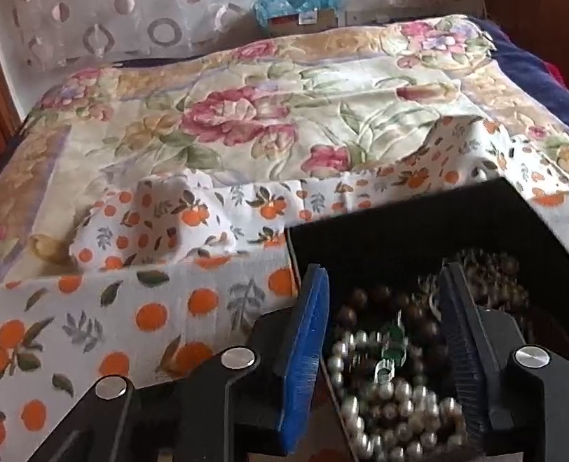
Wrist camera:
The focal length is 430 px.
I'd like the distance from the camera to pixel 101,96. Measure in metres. The camera is 1.104 metres from pixel 101,96.
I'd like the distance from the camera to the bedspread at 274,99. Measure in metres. The camera is 1.013 metres from the bedspread at 274,99.
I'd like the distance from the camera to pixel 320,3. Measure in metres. The camera is 1.679 metres from pixel 320,3.
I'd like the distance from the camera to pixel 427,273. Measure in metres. The camera is 0.239 metres from pixel 427,273.
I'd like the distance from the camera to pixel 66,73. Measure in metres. The camera is 1.813 metres from pixel 66,73.
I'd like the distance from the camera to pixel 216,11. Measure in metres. The camera is 1.753 metres from pixel 216,11.
